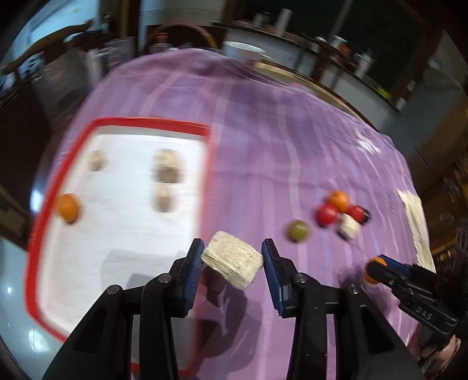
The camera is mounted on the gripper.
To place the pale block at (232,263) at the red-rimmed tray at (116,123), the robot would have to move it horizontally to the left in the image.
the pale block at (232,263) is the destination; in depth from the camera, the red-rimmed tray at (116,123) goes closer
The vertical direction in the picture that takes the red-rimmed tray at (116,123) to the pale block at (232,263) is down.
